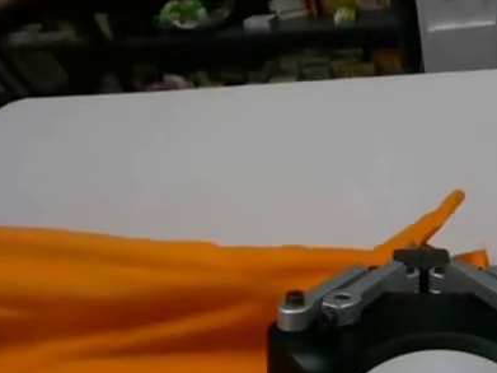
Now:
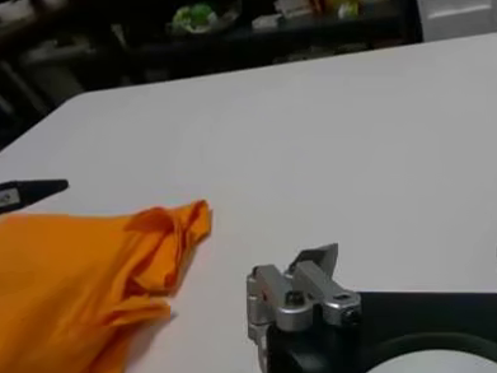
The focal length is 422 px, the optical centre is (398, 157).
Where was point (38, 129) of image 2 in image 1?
out of view
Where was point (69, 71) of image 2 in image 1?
[53, 58]
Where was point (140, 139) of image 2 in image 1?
[67, 168]
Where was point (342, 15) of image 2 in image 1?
[338, 21]
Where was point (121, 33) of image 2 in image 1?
[106, 23]
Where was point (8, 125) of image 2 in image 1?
out of view
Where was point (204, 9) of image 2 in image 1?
[193, 4]
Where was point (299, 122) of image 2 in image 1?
[249, 167]
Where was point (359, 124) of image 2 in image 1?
[318, 177]
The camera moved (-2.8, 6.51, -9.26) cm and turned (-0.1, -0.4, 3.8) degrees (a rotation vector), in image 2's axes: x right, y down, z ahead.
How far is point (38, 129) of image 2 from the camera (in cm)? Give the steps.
Match in image 1: out of view, so can't triangulate
Depth by eye ≈ 72.5 cm
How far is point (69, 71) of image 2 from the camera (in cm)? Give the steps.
Match in image 1: (53, 58)
Lens distortion: small
Without the rotation = (53, 58) rotated by (0.1, 0.4, -3.8) degrees = (52, 81)
Disparity in x = 52 − 69 = -17 px
Pixels from centre = 52 − 398 = -346 px
Depth = (focal length × move right − pixels from centre × move ahead) / disparity = (422 × (-2.8) − (-346) × (-9.26)) / (-17) = (-1181.6 − 3203.96) / (-17) = -4385.56 / (-17) = 258.0 cm
